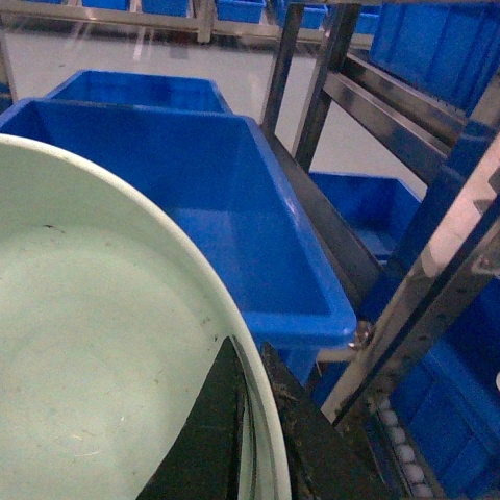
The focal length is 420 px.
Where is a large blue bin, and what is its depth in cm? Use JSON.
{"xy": [235, 169], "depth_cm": 69.8}
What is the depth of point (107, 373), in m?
0.11
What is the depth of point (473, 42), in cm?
70.4
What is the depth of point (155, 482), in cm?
6.0
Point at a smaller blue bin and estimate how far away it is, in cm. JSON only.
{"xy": [90, 85], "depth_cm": 101.5}
